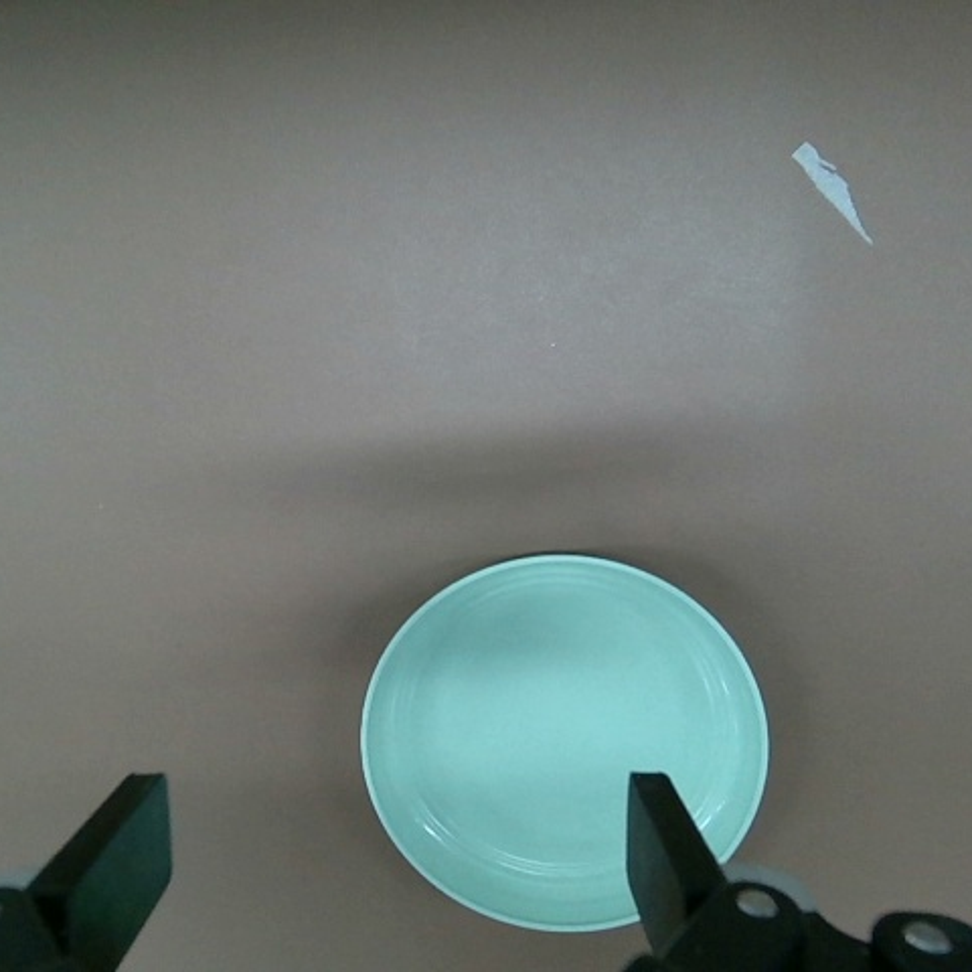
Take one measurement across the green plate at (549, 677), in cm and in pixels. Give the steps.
Actual span ~ 19.7 cm
Edges: (399, 849), (724, 632)
Span in the image = sqrt((724 - 399)**2 + (849 - 632)**2) = 391 px
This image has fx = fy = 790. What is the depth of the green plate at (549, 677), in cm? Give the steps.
Depth = focal length * actual span / span in the image = 790 * 19.7 / 391 = 39.8 cm
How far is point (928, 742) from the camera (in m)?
0.39
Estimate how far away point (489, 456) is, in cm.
38.9
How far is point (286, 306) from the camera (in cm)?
38.7
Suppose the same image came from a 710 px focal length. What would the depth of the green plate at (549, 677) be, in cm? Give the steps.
Depth = focal length * actual span / span in the image = 710 * 19.7 / 391 = 35.8 cm
